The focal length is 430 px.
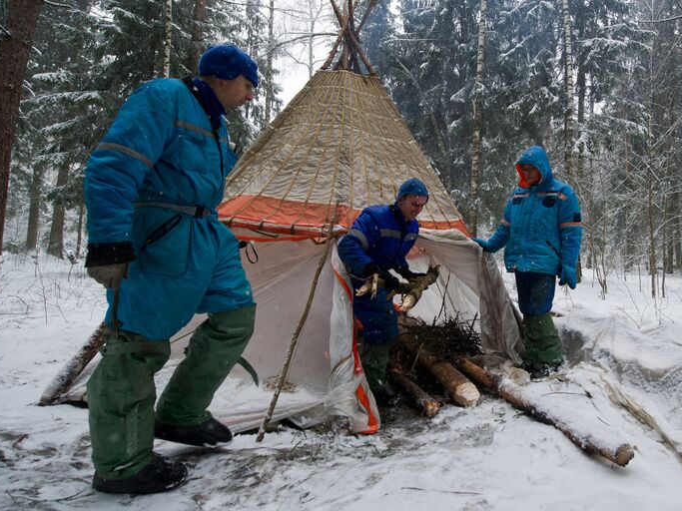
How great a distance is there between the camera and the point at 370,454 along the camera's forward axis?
2018 mm

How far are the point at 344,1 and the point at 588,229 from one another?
587 cm

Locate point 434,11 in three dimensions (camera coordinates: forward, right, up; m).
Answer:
(13.65, 2.98, 7.74)

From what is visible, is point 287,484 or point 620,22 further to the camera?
point 620,22

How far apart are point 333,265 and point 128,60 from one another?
7.58m

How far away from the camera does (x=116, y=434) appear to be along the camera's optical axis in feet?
5.05

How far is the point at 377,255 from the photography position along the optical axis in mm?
2832

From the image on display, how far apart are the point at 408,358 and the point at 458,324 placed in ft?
2.46

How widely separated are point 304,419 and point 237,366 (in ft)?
2.97

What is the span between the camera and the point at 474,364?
313cm

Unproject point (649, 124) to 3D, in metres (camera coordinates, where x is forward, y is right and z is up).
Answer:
(6.70, 4.89, 2.08)

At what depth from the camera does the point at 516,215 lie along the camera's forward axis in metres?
3.25

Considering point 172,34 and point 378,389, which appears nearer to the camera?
point 378,389

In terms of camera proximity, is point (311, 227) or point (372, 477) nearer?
point (372, 477)

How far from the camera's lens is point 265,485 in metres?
1.65

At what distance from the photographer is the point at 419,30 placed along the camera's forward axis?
14353 mm

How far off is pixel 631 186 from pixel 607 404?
32.6 feet

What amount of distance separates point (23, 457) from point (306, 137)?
121 inches

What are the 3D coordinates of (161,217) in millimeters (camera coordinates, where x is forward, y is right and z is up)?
(1659, -678, 145)

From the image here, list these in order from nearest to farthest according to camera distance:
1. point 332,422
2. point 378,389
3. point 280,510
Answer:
1. point 280,510
2. point 332,422
3. point 378,389

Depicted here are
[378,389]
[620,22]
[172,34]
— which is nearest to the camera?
[378,389]

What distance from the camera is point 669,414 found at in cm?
221

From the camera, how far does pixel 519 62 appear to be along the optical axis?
12126 millimetres
